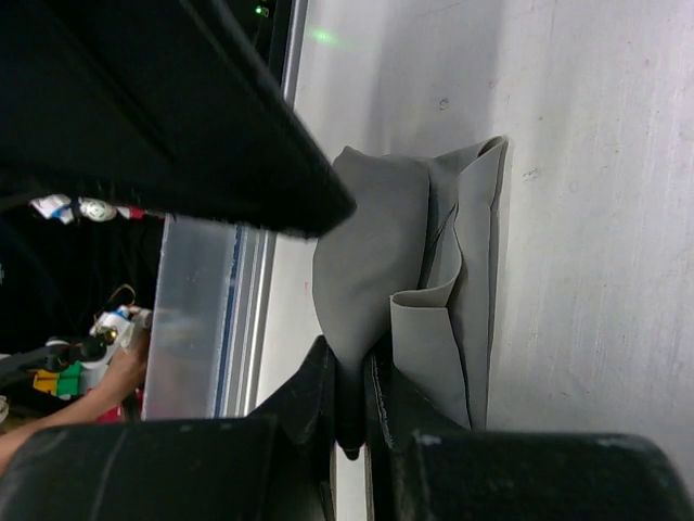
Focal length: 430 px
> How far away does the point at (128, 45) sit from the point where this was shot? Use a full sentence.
The image puts the point at (128, 45) at a depth of 73 millimeters.
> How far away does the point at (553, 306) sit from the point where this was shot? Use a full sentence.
The image puts the point at (553, 306) at a depth of 97 millimeters.
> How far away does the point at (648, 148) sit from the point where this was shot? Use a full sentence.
The image puts the point at (648, 148) at a depth of 82 millimeters.
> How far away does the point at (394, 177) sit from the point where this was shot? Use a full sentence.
The image puts the point at (394, 177) at a depth of 130 millimeters.
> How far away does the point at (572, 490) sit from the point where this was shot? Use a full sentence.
The image puts the point at (572, 490) at a depth of 31 millimeters.
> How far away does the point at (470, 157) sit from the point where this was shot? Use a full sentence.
The image puts the point at (470, 157) at a depth of 121 millimeters.
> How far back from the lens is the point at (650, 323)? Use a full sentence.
The depth at the point at (650, 323) is 79 millimeters.
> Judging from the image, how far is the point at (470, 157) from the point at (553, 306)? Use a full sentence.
distance from the point at (470, 157) to the point at (553, 306) is roughly 49 millimeters
